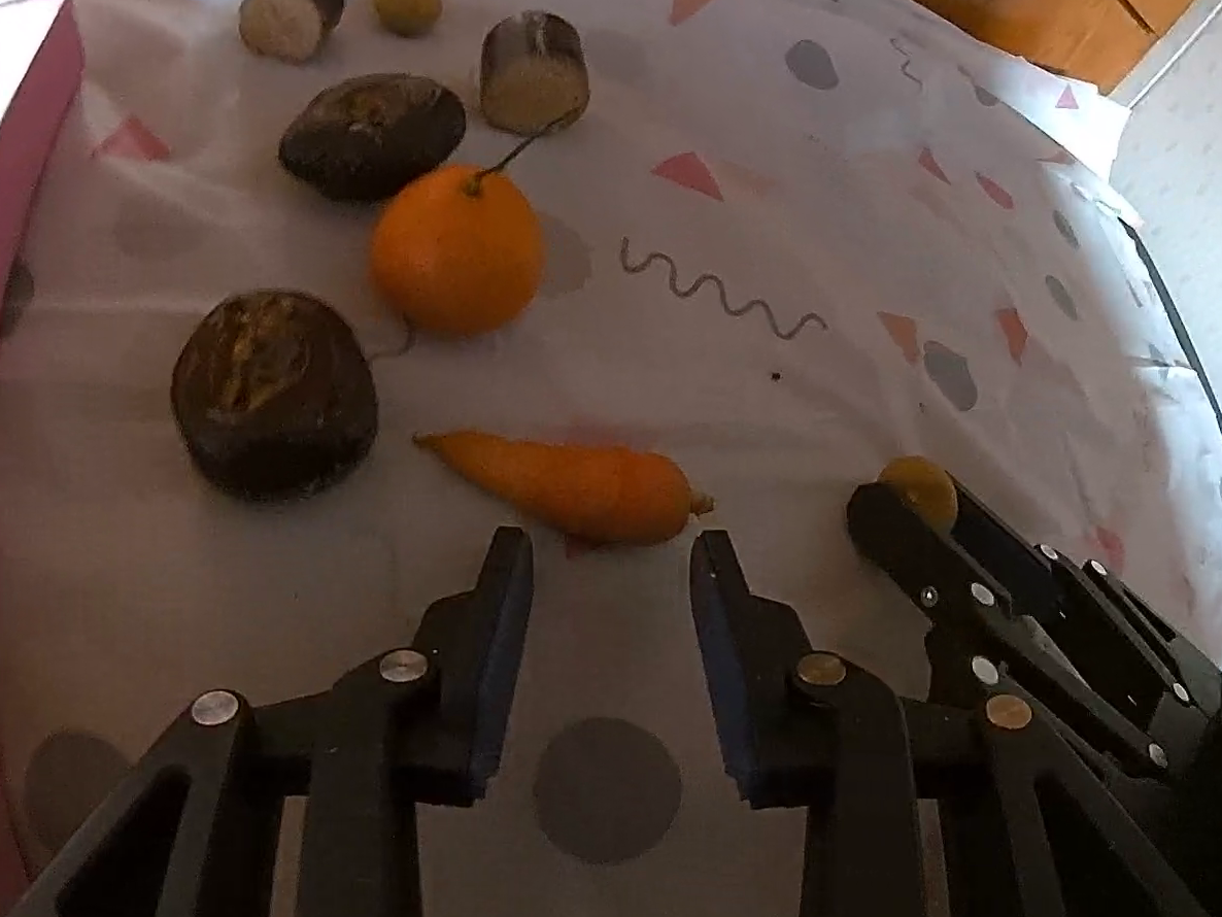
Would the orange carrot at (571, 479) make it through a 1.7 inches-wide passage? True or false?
true
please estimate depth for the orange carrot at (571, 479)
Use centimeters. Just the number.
13.0
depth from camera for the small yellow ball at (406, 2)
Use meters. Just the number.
0.193
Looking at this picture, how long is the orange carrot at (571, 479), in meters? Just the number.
0.058
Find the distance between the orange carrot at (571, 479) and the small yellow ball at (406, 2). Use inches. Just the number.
7.2
